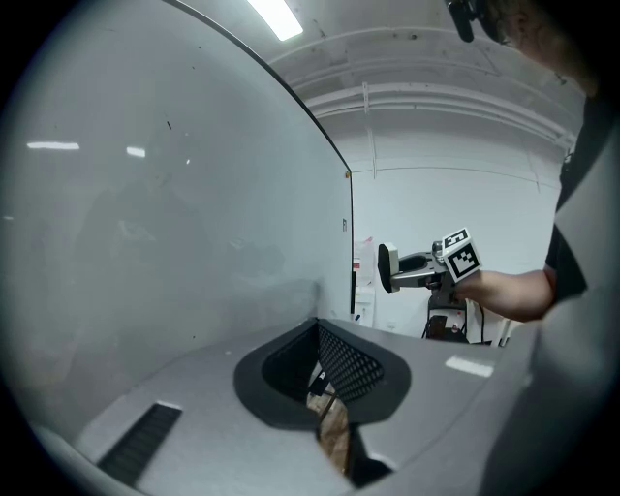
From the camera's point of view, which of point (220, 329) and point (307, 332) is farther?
point (220, 329)

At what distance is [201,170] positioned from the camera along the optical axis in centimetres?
14.1

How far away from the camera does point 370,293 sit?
1.357 meters

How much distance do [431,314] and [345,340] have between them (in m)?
1.808

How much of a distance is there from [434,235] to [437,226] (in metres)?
0.110

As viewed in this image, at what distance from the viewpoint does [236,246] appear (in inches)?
7.67

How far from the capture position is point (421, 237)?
133.1 cm

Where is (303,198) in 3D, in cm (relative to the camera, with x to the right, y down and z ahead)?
(-2.3, -12.2, 35.2)

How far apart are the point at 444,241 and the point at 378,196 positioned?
1.449m

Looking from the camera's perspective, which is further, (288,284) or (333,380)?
(288,284)

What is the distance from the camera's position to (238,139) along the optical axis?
0.599 feet

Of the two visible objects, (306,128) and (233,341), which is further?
(306,128)

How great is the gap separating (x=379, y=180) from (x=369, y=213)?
1.360ft

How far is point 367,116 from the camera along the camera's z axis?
1.528 meters

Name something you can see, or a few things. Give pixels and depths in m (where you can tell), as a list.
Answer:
- eraser (386, 267): 0.306 m
- board (145, 242)

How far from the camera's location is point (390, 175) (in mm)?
1464

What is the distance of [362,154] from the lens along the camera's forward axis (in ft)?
5.224

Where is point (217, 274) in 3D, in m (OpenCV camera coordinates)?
(-0.123, 0.036, 0.168)
